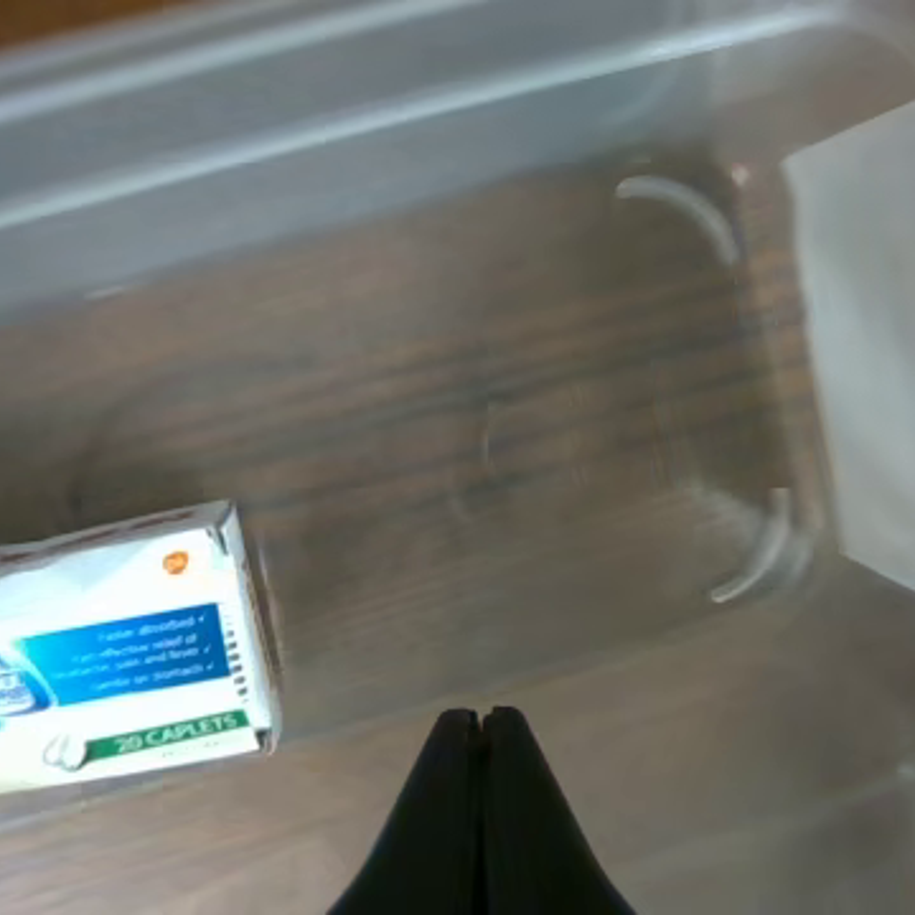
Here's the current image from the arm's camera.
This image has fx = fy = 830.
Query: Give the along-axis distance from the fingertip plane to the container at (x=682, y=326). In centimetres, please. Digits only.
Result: 11.5
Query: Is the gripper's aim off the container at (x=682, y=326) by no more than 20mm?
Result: nope
